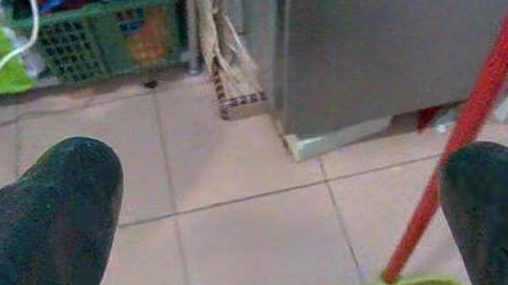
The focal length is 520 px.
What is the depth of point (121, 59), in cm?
99.9
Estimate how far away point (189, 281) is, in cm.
88.7
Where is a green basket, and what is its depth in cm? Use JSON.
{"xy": [106, 40], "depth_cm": 95.0}
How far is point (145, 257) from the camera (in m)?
0.912
